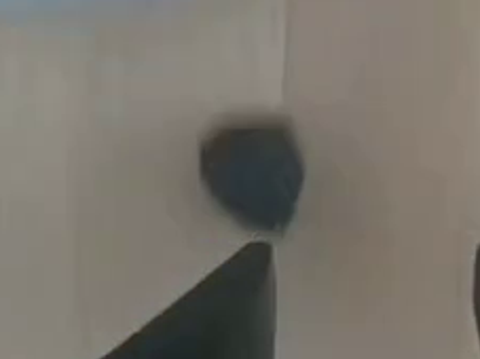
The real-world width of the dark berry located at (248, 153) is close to 2.4 centimeters.
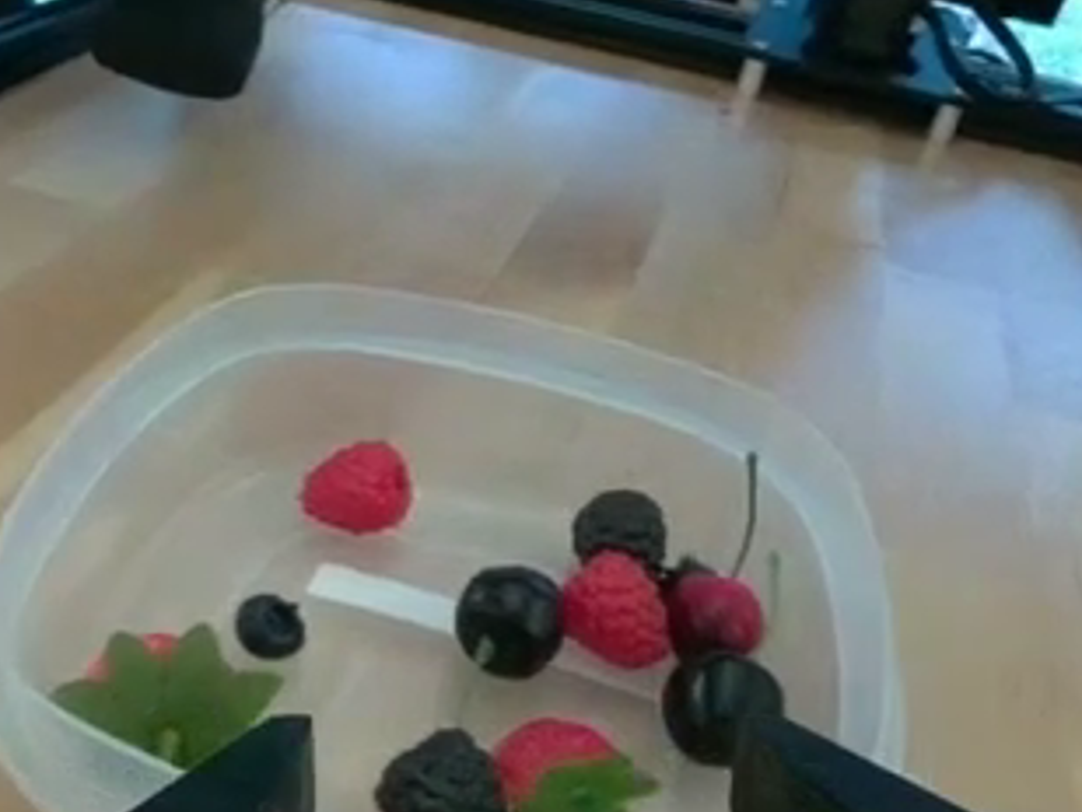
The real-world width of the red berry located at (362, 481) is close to 2.8 centimeters.
